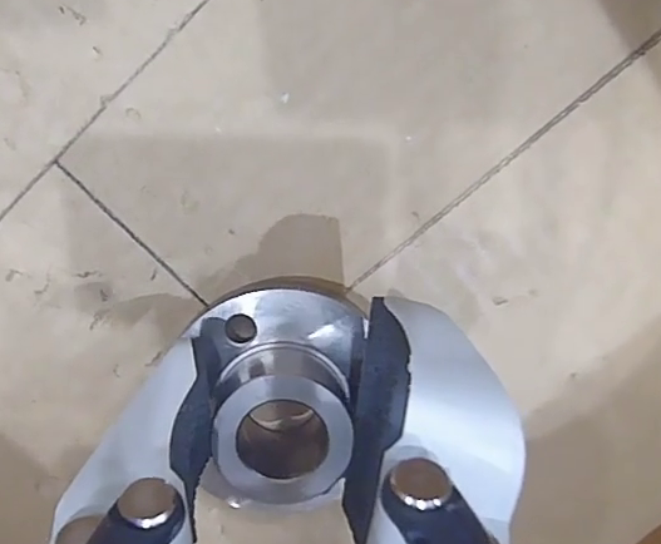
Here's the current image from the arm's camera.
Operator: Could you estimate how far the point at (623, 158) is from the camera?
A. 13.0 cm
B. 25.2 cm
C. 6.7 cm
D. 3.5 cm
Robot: A.
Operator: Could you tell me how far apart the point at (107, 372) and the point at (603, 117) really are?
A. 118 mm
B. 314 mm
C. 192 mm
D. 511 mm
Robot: A.
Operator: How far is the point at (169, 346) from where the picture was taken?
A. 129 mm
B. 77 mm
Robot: A.
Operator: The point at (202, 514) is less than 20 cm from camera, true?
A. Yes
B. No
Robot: A.
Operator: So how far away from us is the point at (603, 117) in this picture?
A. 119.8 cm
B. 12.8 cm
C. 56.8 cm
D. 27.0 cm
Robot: B.
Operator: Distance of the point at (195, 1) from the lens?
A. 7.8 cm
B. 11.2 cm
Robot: B.
